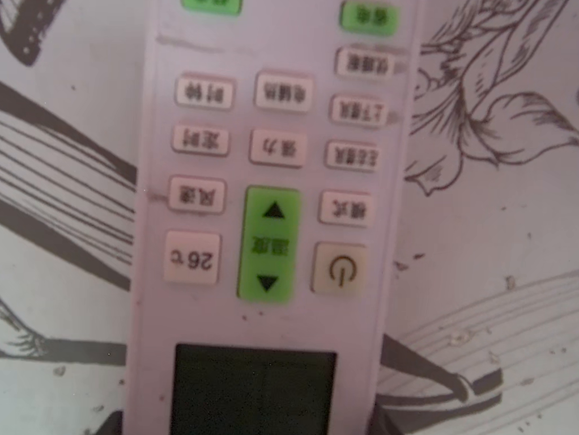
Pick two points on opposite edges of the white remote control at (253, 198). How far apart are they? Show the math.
Real size ~ 5.2 cm
Endpoints: (138, 192), (398, 206)
Size in the image = sqrt((398 - 138)**2 + (206 - 192)**2) = 260 px
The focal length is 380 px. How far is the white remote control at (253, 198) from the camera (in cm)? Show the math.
Depth = focal length * real size / size in the image = 380 * 5.2 / 260 = 7.6 cm
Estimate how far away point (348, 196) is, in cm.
7.7
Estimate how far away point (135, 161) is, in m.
0.092
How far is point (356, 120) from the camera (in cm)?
7.5
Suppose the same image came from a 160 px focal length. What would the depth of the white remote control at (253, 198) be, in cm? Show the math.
Depth = focal length * real size / size in the image = 160 * 5.2 / 260 = 3.2 cm
